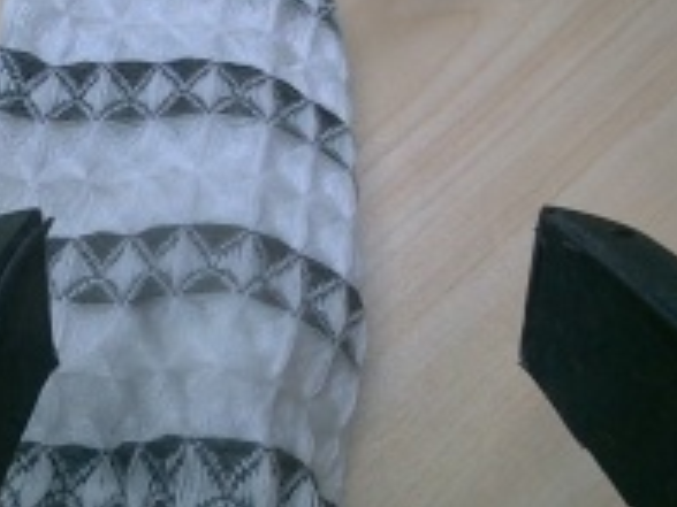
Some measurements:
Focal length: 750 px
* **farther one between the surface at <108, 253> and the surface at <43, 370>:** the surface at <108, 253>
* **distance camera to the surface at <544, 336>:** 3.7 inches
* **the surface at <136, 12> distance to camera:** 5.7 inches
